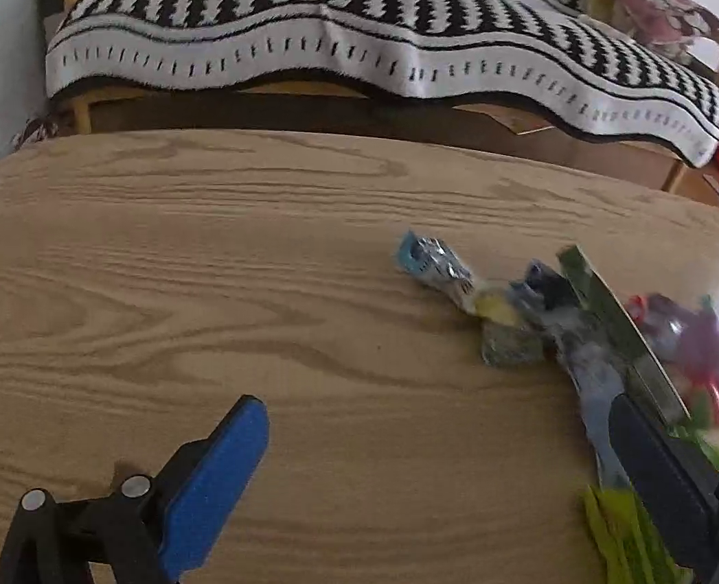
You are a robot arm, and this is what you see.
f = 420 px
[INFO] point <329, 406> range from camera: 18.9 centimeters
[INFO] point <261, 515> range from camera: 15.4 centimeters
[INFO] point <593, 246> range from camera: 28.1 centimeters
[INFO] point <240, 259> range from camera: 24.1 centimeters
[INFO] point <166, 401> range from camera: 18.2 centimeters
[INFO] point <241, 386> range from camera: 19.1 centimeters
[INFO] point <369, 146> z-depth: 33.0 centimeters
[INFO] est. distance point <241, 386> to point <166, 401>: 3.9 centimeters
